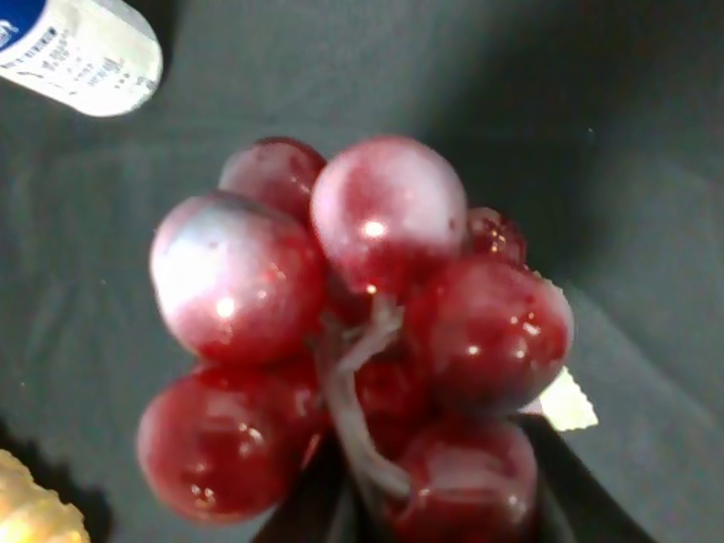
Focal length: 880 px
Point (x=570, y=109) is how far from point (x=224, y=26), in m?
About 0.149 m.
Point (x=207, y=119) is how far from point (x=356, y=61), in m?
About 0.067 m.
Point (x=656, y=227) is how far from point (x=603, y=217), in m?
About 0.022 m.
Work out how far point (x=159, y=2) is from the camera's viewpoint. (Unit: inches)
Depth: 14.7 in.
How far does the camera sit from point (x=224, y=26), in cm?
I'd estimate 37.1 cm.
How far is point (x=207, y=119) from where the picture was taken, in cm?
37.2 cm, roughly.
